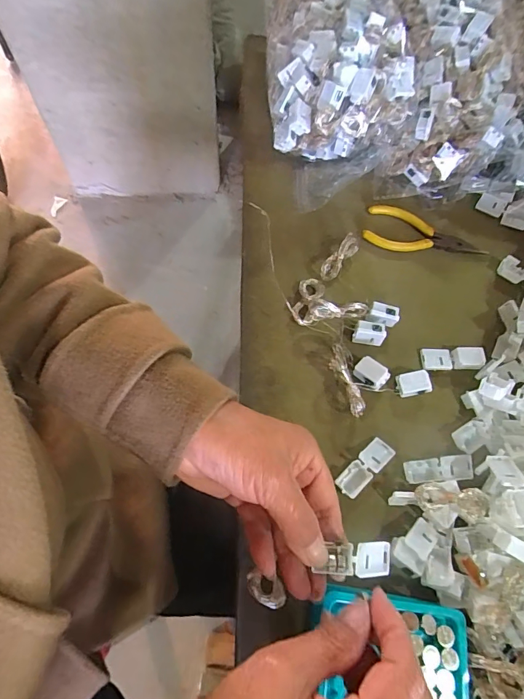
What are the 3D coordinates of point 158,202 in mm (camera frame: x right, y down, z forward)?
(-317, -450, 1241)

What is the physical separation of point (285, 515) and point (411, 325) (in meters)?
0.227

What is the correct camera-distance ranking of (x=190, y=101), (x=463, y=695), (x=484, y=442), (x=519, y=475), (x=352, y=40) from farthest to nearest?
1. (x=190, y=101)
2. (x=352, y=40)
3. (x=484, y=442)
4. (x=519, y=475)
5. (x=463, y=695)

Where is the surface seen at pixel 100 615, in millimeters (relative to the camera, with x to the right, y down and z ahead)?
(-131, 216, 330)

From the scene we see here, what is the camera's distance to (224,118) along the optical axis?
4.316 feet

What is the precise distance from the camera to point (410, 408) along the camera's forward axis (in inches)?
13.90

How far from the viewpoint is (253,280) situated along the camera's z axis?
383mm

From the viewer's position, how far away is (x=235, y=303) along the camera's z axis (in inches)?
47.45

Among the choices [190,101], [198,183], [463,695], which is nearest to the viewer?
[463,695]

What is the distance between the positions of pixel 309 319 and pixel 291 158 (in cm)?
19.0

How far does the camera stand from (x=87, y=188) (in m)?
1.217

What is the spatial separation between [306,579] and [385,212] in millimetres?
345

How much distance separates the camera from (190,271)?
4.005 ft

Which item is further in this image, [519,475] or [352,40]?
[352,40]

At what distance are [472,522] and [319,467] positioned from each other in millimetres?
140

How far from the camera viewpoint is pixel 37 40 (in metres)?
0.846

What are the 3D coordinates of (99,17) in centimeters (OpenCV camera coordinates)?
(-31.5, -64.3, 78.7)

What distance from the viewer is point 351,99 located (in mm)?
372

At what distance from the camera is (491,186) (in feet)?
1.417

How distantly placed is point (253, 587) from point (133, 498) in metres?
0.195

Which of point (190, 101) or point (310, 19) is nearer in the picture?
point (310, 19)

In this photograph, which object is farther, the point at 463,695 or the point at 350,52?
the point at 350,52

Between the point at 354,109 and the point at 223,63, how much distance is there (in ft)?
3.559
